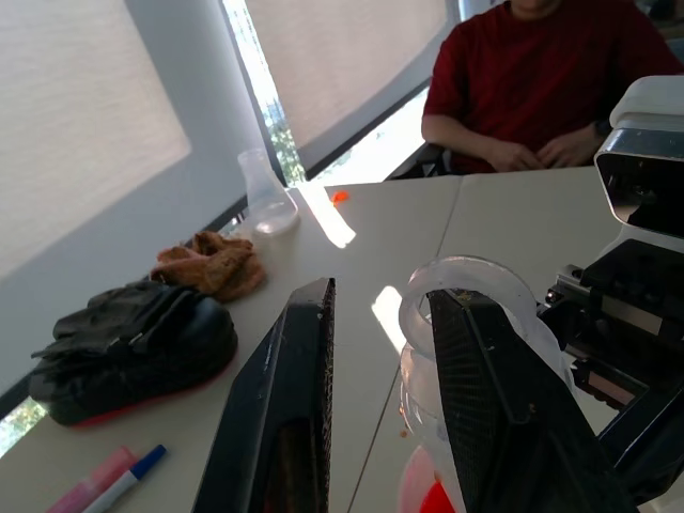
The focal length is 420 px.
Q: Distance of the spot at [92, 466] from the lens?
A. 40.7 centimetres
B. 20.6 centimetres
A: A.
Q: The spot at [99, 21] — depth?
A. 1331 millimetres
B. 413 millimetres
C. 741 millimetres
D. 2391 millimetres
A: C.
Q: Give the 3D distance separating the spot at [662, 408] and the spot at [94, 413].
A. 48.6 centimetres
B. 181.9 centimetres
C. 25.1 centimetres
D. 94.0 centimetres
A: A.
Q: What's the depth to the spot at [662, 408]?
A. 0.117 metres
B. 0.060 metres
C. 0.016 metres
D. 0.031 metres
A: A.
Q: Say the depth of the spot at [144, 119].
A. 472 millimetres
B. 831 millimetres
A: B.
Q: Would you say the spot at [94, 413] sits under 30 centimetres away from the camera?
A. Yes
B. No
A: B.
